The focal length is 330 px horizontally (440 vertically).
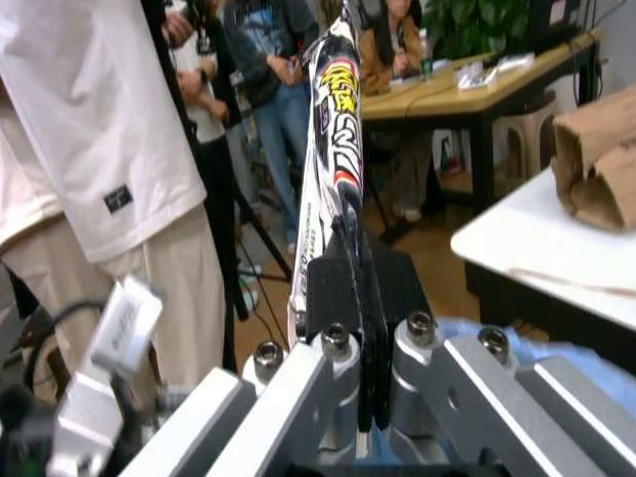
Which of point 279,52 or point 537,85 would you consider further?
point 279,52

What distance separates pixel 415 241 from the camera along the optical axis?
2.141 meters

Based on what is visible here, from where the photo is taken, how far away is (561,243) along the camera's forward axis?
1.075 ft

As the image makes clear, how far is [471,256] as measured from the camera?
364mm

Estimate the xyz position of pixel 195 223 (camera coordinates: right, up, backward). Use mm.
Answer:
(-290, 27, -784)

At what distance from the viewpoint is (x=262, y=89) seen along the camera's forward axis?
2267mm

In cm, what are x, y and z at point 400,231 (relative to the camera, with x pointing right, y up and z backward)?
(54.0, 3.4, -217.6)

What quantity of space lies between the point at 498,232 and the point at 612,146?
118 millimetres

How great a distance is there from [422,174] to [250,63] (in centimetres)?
126.2

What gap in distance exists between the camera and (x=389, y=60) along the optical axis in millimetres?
1981

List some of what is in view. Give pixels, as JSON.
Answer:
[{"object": "long flat printed wrapper", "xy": [341, 118]}]

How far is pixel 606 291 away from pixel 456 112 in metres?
0.934

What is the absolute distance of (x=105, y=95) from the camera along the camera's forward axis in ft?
2.258

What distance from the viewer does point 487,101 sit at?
103.2 centimetres

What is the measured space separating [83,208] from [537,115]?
216.0 centimetres

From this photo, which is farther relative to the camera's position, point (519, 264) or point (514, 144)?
point (514, 144)

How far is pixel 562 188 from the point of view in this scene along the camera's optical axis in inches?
14.34

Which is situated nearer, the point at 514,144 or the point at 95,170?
the point at 95,170
